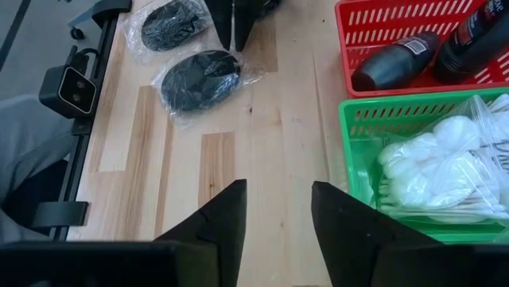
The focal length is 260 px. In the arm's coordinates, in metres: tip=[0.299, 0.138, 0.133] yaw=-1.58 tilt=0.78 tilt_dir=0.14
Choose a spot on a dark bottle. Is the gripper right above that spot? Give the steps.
Dark bottle: pixel (474, 45)
Where the gripper would land: (288, 226)
Offset right in the image ≈ 0.166 m
Offset up in the image ≈ 0.138 m
Image right, in the arm's axes = (cos(yaw), sin(yaw)) = (cos(-1.58), sin(-1.58)) = (-0.009, -1.000)
Image up, in the arm's axes = (-sin(yaw), cos(yaw)) = (1.000, -0.009)
Move = offset right * image right + offset up * image up = 0.166 * (-0.009, -1.000) + 0.138 * (1.000, -0.009) = (0.137, -0.167) m
Goal = tip + move = (0.299, 0.138) + (0.137, -0.167) = (0.436, -0.029) m
Distance to move = sqrt(0.137^2 + (-0.167)^2) = 0.216 m
Lined up (within 0.02 m)? 0.216 >= 0.02, so no
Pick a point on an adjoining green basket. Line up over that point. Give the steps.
Adjoining green basket: pixel (400, 115)
Where the gripper would land: (288, 226)
Offset right in the image ≈ 0.104 m
Offset up in the image ≈ 0.089 m
Image right, in the arm's axes = (cos(yaw), sin(yaw)) = (cos(-1.58), sin(-1.58)) = (-0.009, -1.000)
Image up, in the arm's axes = (-sin(yaw), cos(yaw)) = (1.000, -0.009)
Move = offset right * image right + offset up * image up = 0.104 * (-0.009, -1.000) + 0.089 * (1.000, -0.009) = (0.088, -0.105) m
Goal = tip + move = (0.299, 0.138) + (0.088, -0.105) = (0.387, 0.033) m
Distance to move = sqrt(0.088^2 + (-0.105)^2) = 0.137 m
Lined up to begin with (within 0.02 m)? 0.137 >= 0.02, so no
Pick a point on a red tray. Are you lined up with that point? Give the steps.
Red tray: pixel (377, 22)
Where the gripper would land: (288, 226)
Offset right in the image ≈ 0.106 m
Offset up in the image ≈ 0.204 m
Image right, in the arm's axes = (cos(yaw), sin(yaw)) = (cos(-1.58), sin(-1.58)) = (-0.009, -1.000)
Image up, in the arm's axes = (-sin(yaw), cos(yaw)) = (1.000, -0.009)
Move = offset right * image right + offset up * image up = 0.106 * (-0.009, -1.000) + 0.204 * (1.000, -0.009) = (0.203, -0.108) m
Goal = tip + move = (0.299, 0.138) + (0.203, -0.108) = (0.502, 0.030) m
Distance to move = sqrt(0.203^2 + (-0.108)^2) = 0.230 m
Lined up (within 0.02 m)? 0.230 >= 0.02, so no
